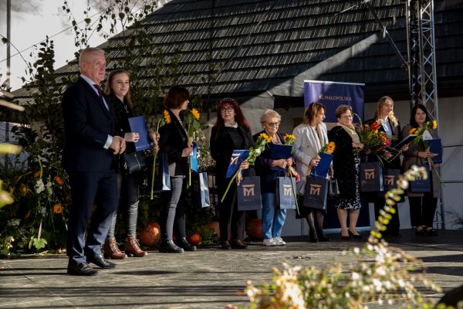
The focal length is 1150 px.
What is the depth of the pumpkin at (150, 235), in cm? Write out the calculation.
Opposite edges: (151, 222), (150, 246)
True size ≈ 27.2 cm
Size in the image = √((151 − 150)² + (246 − 222)²) = 24 px
Distance from the camera = focal length × true size ÷ size in the image = 1150 × 27.2 ÷ 24 = 1303.3 cm
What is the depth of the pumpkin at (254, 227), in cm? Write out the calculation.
Opposite edges: (254, 218), (254, 240)
True size ≈ 29.3 cm
Size in the image = 240 − 218 = 22 px
Distance from the camera = focal length × true size ÷ size in the image = 1150 × 29.3 ÷ 22 = 1531.6 cm
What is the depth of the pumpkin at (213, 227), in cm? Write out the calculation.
Opposite edges: (216, 221), (216, 235)
True size ≈ 17.5 cm
Size in the image = 235 − 221 = 14 px
Distance from the camera = focal length × true size ÷ size in the image = 1150 × 17.5 ÷ 14 = 1437.5 cm
